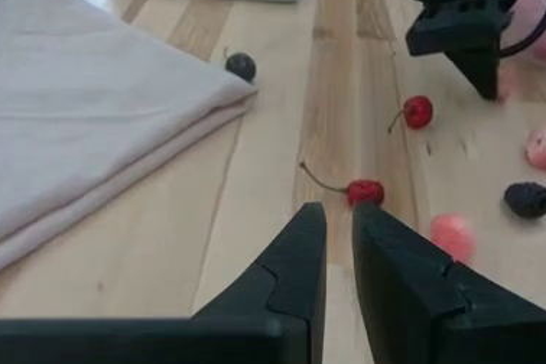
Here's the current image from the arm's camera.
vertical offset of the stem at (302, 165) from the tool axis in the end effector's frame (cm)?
7.1 down

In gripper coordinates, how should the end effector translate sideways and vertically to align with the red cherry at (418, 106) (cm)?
8.0 to the right, 4.4 down

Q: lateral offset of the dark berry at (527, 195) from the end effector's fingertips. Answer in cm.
13.1 to the right

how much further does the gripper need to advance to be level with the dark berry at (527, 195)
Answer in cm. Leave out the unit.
15.7

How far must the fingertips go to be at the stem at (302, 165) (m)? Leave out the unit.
0.204

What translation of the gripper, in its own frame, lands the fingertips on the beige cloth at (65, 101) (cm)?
17.9 to the left, 4.0 down, 23.5 forward

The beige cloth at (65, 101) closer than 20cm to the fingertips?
no

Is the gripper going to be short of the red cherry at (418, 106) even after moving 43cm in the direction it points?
no

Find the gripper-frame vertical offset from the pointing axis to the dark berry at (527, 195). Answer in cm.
7.6 down

